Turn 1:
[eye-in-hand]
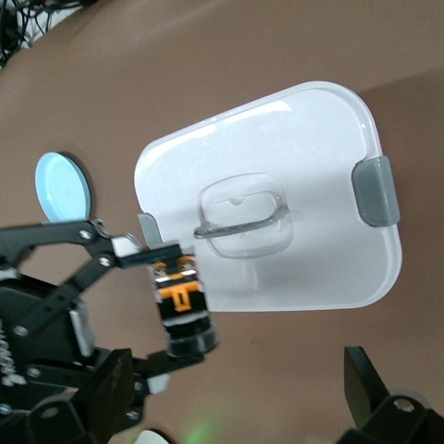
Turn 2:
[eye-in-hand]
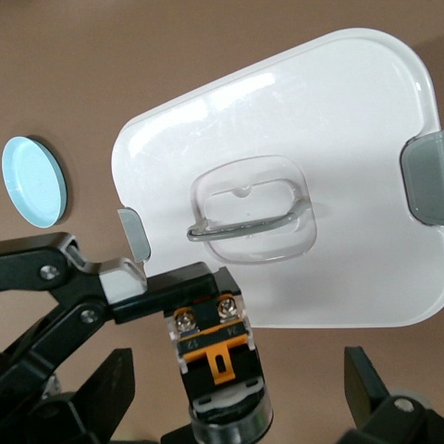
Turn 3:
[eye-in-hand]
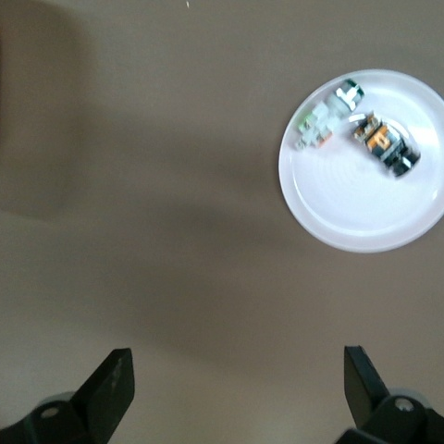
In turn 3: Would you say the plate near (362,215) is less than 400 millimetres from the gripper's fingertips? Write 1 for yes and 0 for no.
1

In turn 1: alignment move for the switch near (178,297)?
43 millimetres left, 2 millimetres up

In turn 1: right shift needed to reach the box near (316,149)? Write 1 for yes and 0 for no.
1

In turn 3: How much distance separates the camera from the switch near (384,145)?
345 millimetres

